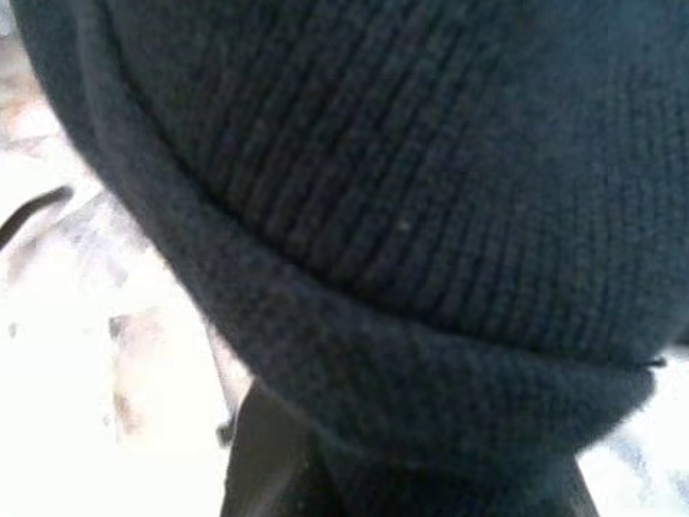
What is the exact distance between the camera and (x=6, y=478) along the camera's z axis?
2.144 feet

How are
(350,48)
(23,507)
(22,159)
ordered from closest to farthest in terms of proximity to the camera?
(350,48), (23,507), (22,159)

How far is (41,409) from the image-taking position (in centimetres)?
69.1

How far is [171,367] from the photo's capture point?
70.1 cm

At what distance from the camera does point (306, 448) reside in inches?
2.55

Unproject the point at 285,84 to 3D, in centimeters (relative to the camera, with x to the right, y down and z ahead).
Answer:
(-0.6, -1.8, 6.0)

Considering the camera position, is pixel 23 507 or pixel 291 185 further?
pixel 23 507

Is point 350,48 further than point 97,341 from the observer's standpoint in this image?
No

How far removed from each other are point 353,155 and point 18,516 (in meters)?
0.74

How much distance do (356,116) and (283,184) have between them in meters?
0.01

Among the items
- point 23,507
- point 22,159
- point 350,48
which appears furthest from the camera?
point 22,159

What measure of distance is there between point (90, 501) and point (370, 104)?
27.64 inches

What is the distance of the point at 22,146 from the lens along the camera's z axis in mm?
887

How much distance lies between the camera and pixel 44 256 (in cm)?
79.4

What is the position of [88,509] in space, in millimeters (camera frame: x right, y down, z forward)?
(-281, 275, 632)

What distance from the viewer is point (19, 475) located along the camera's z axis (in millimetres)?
654

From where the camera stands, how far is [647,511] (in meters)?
0.60

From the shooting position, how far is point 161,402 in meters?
0.68

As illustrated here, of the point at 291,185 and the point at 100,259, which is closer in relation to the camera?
the point at 291,185

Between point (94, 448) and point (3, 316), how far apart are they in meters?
0.24

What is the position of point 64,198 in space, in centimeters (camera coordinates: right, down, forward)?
(-41.4, -8.8, 83.8)

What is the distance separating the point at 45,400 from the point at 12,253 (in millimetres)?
234
